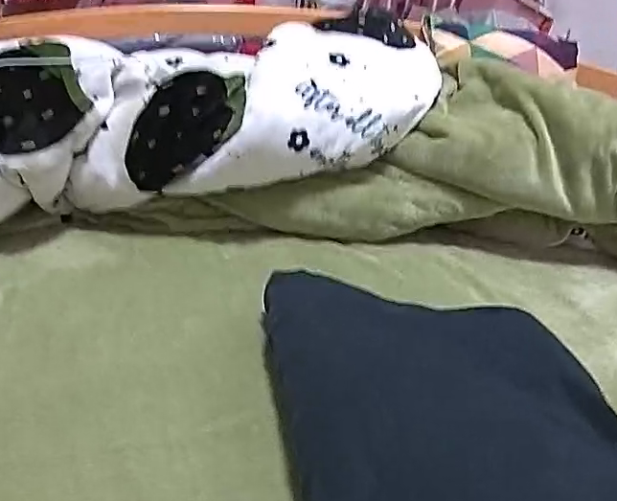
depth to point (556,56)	111.0 cm
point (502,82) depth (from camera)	78.7 cm
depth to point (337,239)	73.9 cm
